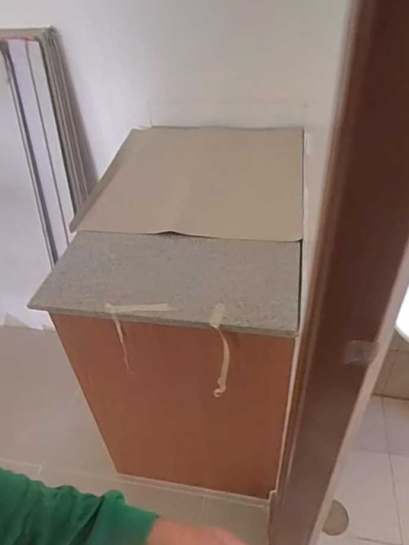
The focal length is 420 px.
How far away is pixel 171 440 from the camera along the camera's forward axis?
1144 millimetres

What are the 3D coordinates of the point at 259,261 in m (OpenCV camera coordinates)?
(0.129, -0.026, 0.997)

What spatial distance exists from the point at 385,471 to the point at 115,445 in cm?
93.4

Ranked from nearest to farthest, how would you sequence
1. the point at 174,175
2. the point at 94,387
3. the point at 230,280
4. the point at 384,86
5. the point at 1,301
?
the point at 384,86
the point at 230,280
the point at 94,387
the point at 174,175
the point at 1,301

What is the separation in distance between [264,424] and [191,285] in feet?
1.453

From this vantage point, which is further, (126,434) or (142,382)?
(126,434)

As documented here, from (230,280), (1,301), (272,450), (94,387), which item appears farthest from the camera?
(1,301)

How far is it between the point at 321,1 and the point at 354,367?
0.816 meters

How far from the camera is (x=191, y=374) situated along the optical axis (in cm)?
100.6

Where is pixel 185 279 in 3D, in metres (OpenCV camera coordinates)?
(-0.043, 0.016, 0.969)

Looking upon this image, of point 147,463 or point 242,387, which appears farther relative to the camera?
point 147,463

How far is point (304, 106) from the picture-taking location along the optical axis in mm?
1406

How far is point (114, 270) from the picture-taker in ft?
3.307

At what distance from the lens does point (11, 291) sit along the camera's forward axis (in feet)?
6.366

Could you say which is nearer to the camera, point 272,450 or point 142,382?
point 142,382

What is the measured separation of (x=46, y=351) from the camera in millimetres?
1967

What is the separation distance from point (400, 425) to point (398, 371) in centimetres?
19.3

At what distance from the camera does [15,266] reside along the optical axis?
1.902 m

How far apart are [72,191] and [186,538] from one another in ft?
4.876

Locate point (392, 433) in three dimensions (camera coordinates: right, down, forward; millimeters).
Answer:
(682, 583, 1535)

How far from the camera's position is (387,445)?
4.953 feet

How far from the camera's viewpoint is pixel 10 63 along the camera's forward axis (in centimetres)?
139.5

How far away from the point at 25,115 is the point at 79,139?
357mm
